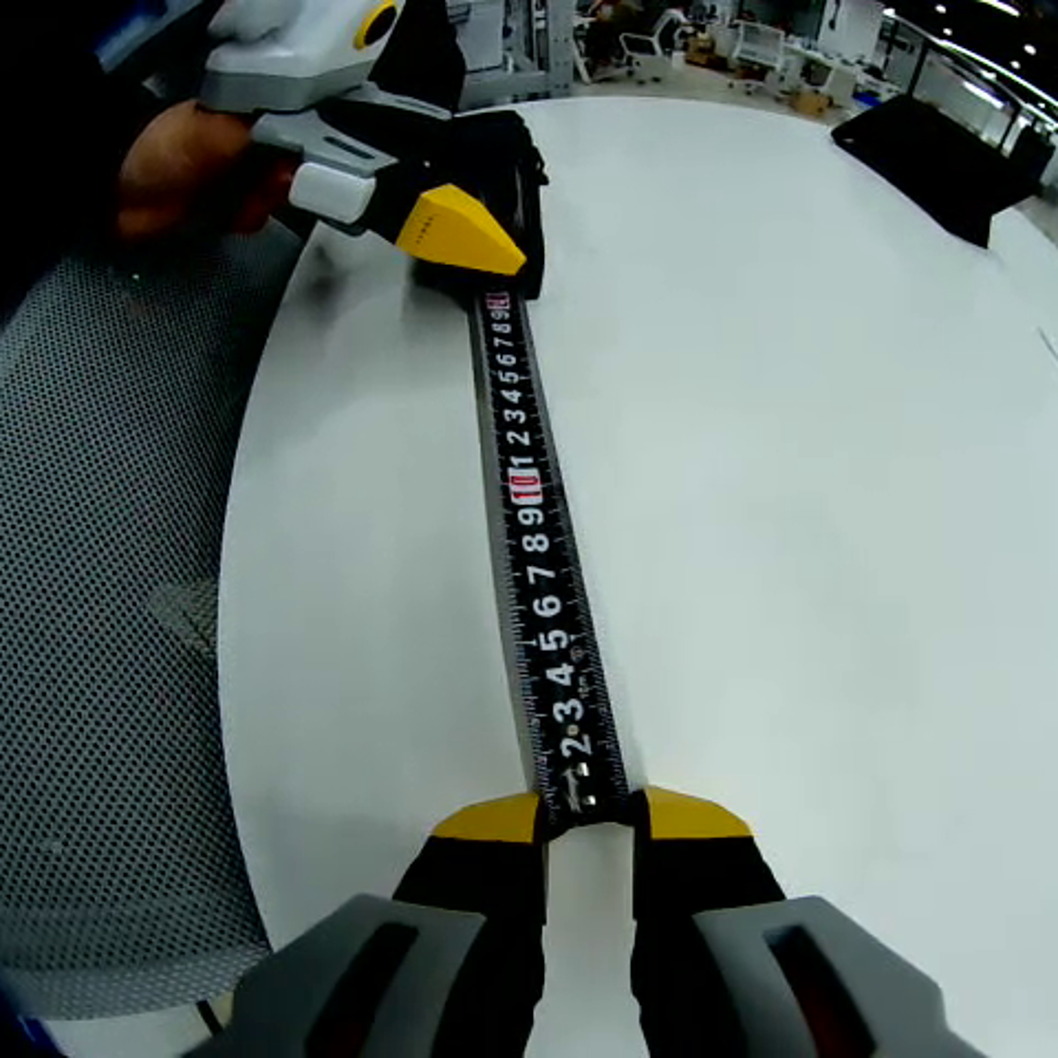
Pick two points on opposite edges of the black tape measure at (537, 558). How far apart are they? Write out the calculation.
Actual span ≈ 2.3 cm
Edges: (497, 567), (576, 550)
Span in the image = √((576 - 497)² + (567 - 550)²) = 81 px
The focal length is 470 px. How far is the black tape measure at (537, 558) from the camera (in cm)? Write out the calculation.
Depth = focal length · actual span / span in the image = 470 · 2.3 / 81 = 13.3 cm
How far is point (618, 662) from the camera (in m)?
0.14
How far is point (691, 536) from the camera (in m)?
0.15
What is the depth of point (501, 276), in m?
0.18
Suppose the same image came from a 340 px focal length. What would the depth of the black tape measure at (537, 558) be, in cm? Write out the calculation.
Depth = focal length · actual span / span in the image = 340 · 2.3 / 81 = 9.7 cm
